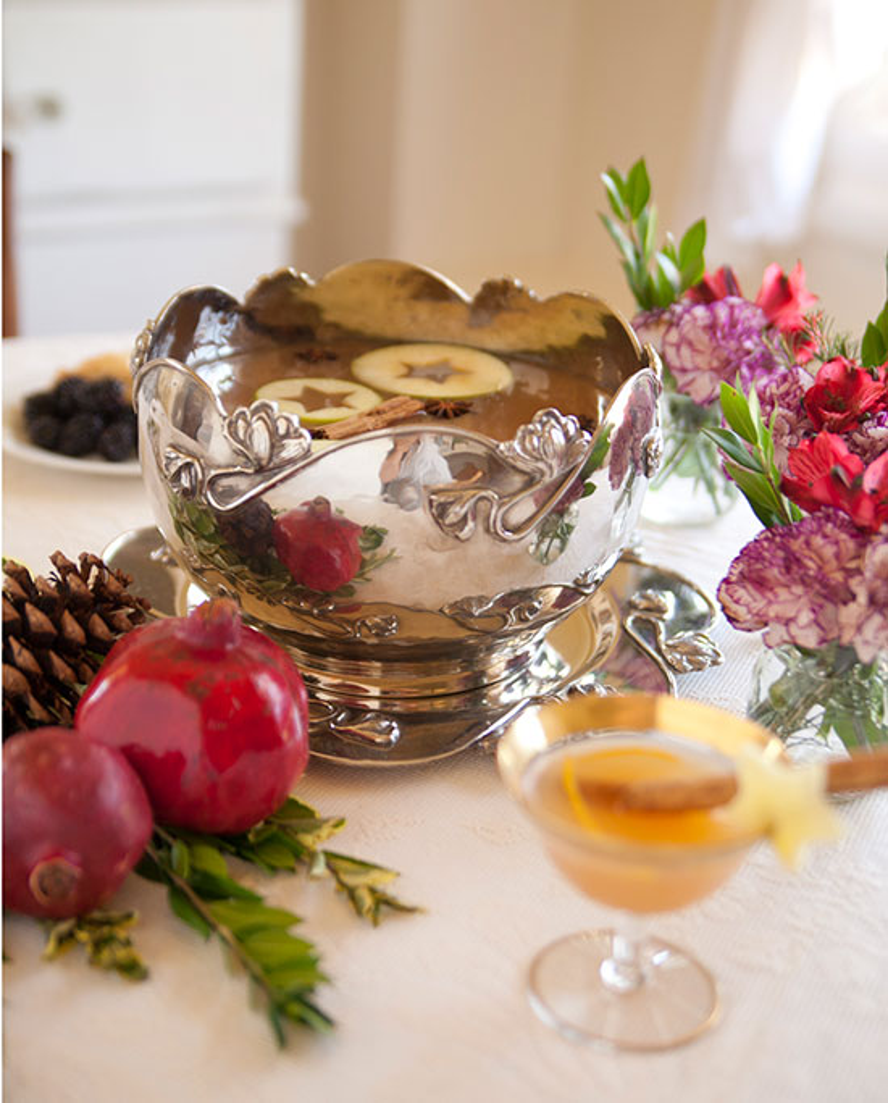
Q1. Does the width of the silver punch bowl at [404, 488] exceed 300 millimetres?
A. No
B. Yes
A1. A

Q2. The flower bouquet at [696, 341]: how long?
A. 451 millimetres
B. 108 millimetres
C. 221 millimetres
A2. C

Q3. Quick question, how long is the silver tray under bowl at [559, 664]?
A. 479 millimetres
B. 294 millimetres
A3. B

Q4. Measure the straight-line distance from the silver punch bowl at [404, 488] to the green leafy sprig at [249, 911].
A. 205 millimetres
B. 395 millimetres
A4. A

